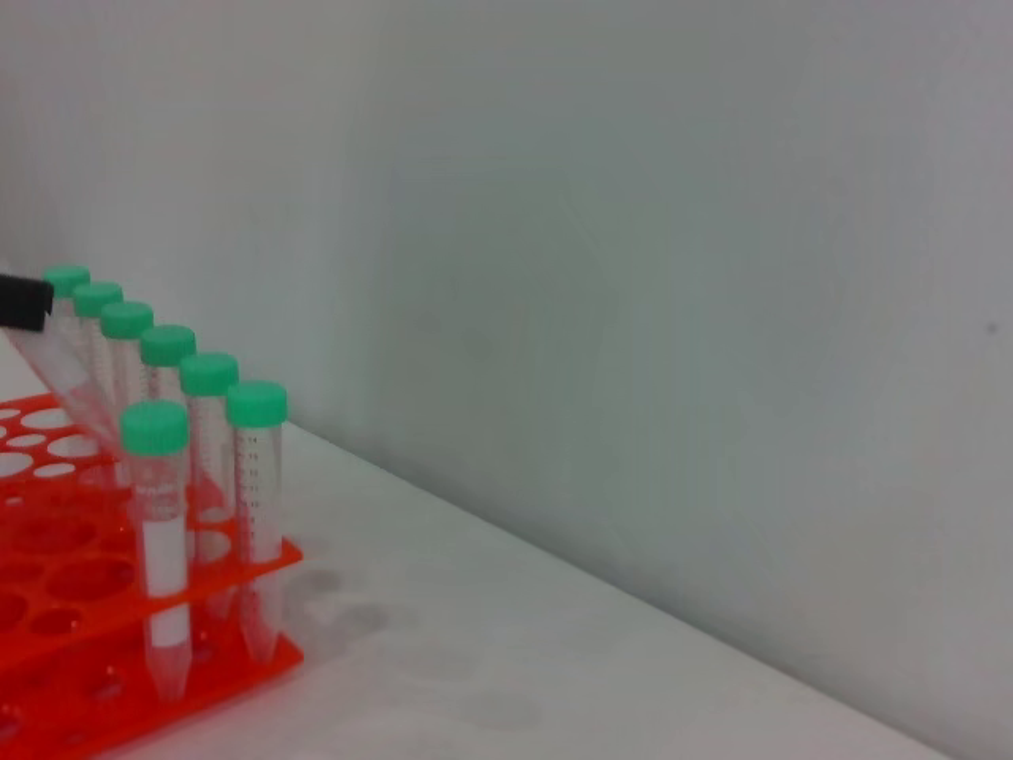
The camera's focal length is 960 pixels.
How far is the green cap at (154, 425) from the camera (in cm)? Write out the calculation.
Real size ≈ 1.9 cm
Edge pixels: (154, 401), (154, 455)
Size in the image = 455 - 401 = 54 px
Distance = focal length × real size / size in the image = 960 × 1.9 / 54 = 33.8 cm
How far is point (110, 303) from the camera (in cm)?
42.7
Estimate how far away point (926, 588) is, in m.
0.378
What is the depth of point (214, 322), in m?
0.649
